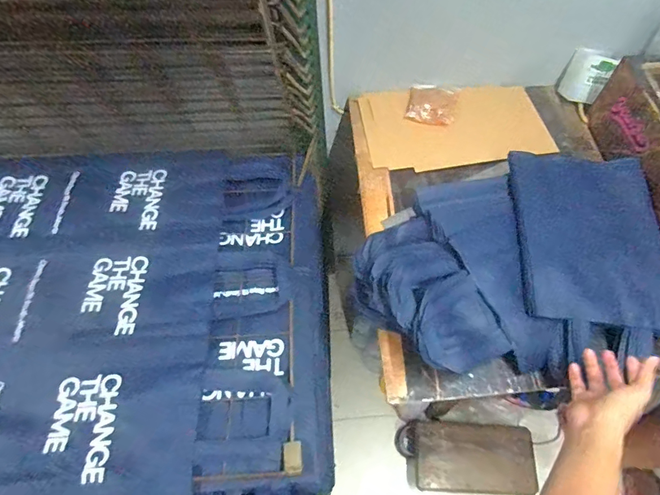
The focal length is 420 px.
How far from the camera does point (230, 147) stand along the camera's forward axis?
3.017 ft

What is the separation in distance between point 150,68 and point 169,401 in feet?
1.81

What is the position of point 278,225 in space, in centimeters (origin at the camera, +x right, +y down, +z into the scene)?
(-9.9, -4.4, 84.8)

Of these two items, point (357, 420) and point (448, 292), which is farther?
point (357, 420)

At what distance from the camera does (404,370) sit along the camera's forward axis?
2.177 ft

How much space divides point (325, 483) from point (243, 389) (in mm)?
560

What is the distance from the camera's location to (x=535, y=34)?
1.00 metres

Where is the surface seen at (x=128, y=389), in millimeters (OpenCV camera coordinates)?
(-306, 218, 676)

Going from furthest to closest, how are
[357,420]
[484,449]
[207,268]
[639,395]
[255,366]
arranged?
[357,420] > [484,449] > [207,268] > [255,366] > [639,395]

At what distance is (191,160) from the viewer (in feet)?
3.00

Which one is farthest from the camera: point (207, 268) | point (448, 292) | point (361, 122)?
point (361, 122)

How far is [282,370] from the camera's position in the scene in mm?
688

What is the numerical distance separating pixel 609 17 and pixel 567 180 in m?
0.44

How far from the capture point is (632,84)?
790 mm

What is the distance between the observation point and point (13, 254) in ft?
2.71

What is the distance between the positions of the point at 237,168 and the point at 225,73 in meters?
0.20

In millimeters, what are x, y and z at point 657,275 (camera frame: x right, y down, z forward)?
(535, 46, 648)

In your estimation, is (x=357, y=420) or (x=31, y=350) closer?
(x=31, y=350)

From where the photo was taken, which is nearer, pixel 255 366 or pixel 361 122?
pixel 255 366

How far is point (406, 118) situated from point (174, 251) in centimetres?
55.8

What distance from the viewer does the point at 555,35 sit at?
978 mm

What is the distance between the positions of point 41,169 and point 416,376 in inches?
32.94

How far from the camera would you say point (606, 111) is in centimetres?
85.6
